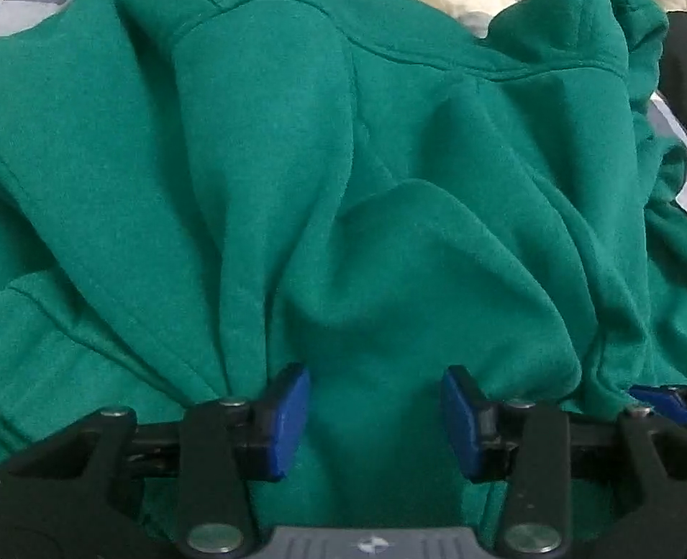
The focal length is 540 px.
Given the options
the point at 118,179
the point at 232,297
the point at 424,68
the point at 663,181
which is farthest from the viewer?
the point at 663,181

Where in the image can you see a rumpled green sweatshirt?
(376,161)

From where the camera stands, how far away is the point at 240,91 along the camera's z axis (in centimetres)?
19.4

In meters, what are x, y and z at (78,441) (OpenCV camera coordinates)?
(-0.049, 0.030, 0.086)

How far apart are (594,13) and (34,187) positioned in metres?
0.344

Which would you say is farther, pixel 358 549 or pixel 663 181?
pixel 663 181

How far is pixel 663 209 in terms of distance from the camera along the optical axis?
371mm

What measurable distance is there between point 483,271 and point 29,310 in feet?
0.488

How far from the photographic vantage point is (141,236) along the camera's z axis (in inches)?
7.01

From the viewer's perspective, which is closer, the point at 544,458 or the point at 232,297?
the point at 544,458

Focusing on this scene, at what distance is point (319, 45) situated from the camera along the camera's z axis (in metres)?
0.216

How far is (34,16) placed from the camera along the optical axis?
0.306 m

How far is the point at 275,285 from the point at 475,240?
0.208ft

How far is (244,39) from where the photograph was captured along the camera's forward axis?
0.208 metres

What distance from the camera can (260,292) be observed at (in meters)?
0.161

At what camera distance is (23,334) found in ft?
0.502

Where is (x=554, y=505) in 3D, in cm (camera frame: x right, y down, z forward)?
(2.9, 3.2, 6.6)

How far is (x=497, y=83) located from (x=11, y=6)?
349 mm
